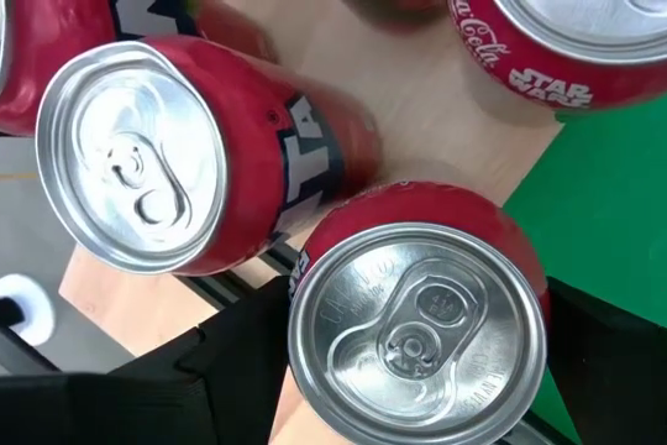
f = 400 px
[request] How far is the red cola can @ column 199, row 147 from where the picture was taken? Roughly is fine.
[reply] Looks like 9 centimeters.
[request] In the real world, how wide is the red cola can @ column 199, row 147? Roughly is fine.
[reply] 6 centimeters
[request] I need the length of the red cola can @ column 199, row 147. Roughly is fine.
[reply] About 13 centimeters.
